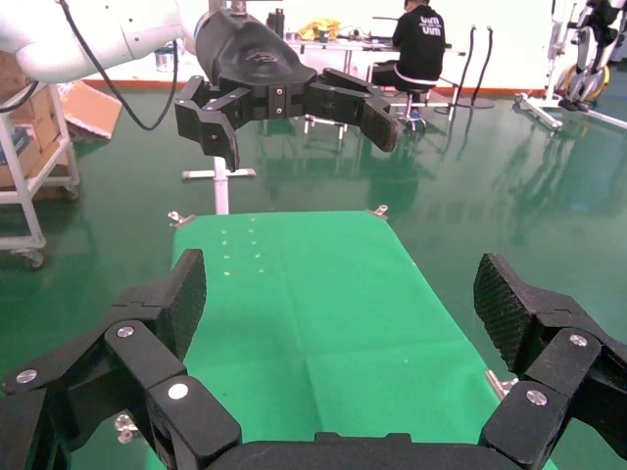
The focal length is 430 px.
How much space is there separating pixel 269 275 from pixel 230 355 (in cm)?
24.7

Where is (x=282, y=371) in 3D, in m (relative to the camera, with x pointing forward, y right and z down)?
(0.748, -0.054, 0.240)

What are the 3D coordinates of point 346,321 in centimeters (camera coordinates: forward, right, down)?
(85.2, 6.5, 17.3)

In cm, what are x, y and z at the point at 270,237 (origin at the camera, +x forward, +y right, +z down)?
(111.9, -11.1, 0.7)

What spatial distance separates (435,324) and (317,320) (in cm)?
23.3

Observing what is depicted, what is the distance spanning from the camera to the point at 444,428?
647 mm

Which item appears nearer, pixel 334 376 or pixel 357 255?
pixel 334 376

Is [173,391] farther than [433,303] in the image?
No

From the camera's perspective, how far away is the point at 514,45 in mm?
4421

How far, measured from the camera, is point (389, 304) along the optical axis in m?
0.90

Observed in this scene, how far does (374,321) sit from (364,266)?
0.19 metres

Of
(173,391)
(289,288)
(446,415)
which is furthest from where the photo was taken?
(289,288)

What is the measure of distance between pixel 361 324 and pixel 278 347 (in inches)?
6.73

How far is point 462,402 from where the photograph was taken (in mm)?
688

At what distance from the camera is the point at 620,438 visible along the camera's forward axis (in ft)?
0.30

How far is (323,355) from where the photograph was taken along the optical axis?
2.546 ft

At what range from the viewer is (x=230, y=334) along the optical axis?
82.7 centimetres

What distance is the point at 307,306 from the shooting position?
2.924 ft

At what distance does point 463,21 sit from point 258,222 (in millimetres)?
4076

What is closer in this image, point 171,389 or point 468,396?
point 171,389

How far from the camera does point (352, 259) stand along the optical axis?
1.03 metres

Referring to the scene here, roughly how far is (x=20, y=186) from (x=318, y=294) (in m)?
1.67

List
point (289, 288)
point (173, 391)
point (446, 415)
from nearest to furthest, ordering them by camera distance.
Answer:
1. point (173, 391)
2. point (446, 415)
3. point (289, 288)
